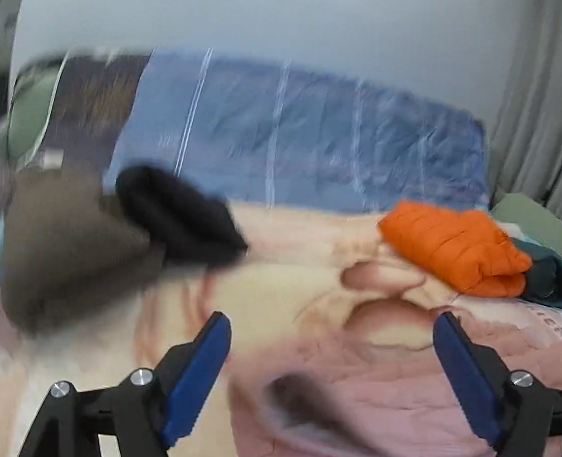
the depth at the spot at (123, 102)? 41.0 inches.
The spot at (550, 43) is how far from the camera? 37.4 inches.
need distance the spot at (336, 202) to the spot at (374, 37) 32.3 inches.
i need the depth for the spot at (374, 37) 47.5 inches.
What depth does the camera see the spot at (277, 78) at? 44.6 inches.
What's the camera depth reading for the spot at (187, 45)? 45.1 inches.
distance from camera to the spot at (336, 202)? 43.6 inches.
